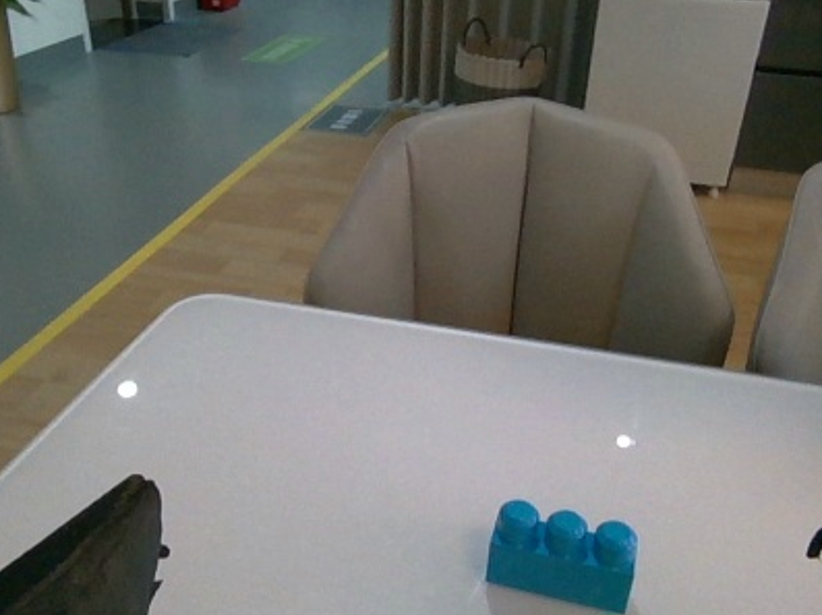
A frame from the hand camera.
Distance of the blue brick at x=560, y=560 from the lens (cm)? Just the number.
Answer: 54
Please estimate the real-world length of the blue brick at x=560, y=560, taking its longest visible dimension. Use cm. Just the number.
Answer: 9
